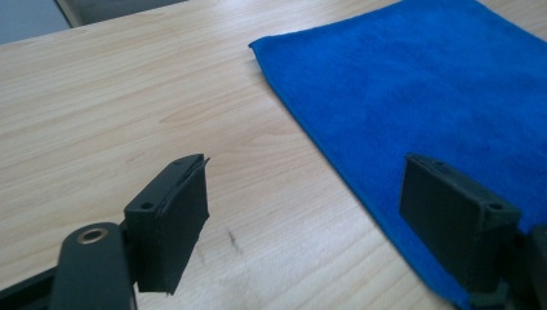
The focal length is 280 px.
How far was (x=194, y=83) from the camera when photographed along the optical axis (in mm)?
258

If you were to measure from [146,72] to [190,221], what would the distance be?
0.748 feet

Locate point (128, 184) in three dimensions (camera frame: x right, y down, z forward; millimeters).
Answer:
(-102, 20, 195)

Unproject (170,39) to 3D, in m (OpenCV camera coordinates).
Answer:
(-0.110, -0.123, 0.298)

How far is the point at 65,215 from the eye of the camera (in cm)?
18.0

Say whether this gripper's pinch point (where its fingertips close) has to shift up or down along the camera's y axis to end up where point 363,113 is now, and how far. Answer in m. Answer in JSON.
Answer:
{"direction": "up", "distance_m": 0.043}

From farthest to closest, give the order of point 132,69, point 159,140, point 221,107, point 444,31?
1. point 444,31
2. point 132,69
3. point 221,107
4. point 159,140

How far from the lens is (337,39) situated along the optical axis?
0.303 metres

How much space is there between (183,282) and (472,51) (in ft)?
1.154

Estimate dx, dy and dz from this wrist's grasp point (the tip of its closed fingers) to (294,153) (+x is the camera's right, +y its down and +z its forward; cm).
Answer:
(0.6, -0.9, 10.1)

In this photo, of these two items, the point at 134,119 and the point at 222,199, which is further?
the point at 134,119

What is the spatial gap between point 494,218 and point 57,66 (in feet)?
1.125

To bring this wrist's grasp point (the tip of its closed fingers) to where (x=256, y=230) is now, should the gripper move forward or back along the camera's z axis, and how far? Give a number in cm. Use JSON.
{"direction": "forward", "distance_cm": 6.5}

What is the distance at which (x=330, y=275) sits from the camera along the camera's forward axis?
6.43 inches

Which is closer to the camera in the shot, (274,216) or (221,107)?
(274,216)

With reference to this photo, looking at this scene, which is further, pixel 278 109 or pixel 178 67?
pixel 178 67

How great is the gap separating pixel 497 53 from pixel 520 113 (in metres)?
0.092

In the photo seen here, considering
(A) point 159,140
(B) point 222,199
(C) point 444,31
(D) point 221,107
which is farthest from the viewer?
(C) point 444,31

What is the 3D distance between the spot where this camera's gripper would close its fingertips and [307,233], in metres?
0.078

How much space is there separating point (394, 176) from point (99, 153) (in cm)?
21.9

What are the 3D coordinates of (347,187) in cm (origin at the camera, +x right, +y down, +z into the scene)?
(5.2, 2.3, 19.8)

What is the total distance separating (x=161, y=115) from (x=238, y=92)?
0.223 feet

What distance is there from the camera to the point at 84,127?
223 millimetres

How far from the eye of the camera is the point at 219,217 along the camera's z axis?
0.598ft

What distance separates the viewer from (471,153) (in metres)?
0.217

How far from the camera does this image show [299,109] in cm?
24.0

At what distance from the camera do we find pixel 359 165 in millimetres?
208
